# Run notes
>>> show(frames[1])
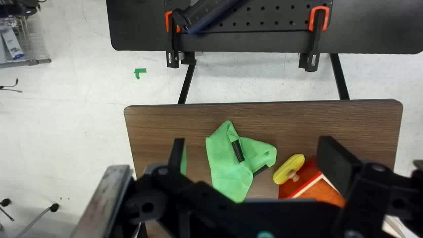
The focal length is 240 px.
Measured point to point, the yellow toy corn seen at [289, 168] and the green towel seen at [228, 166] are 13.7 centimeters apart.
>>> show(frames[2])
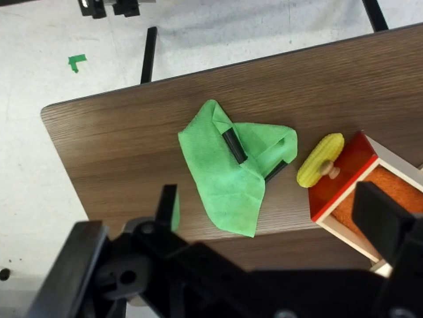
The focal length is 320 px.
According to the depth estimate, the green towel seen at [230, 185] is 47.7 centimeters from the camera.
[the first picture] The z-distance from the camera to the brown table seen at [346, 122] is 50.8 centimeters.
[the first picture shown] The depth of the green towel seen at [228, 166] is 57.2 centimeters.
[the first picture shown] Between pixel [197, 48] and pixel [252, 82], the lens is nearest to pixel [197, 48].
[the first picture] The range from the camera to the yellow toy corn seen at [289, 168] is 54.7 centimeters.
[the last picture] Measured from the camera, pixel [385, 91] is 41.2 centimeters away.
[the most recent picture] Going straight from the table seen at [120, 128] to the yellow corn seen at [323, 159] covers 30.7 centimeters.
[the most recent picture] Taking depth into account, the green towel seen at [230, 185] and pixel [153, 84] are 18.7 centimeters apart.
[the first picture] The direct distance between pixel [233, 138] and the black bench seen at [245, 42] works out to 21.1 centimeters.
